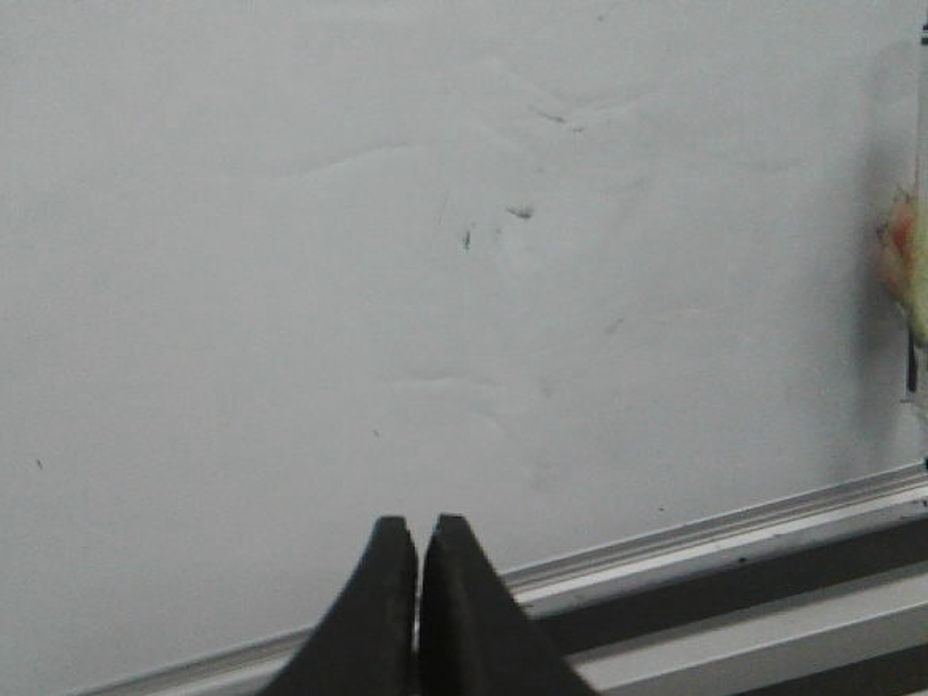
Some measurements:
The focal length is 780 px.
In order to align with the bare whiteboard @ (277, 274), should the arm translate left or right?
Hmm, left.
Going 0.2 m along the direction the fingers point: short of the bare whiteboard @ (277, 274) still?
no
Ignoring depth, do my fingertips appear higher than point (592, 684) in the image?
Yes.
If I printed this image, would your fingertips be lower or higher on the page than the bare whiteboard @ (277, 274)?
In the image, the fingertips appear lower than the bare whiteboard @ (277, 274).
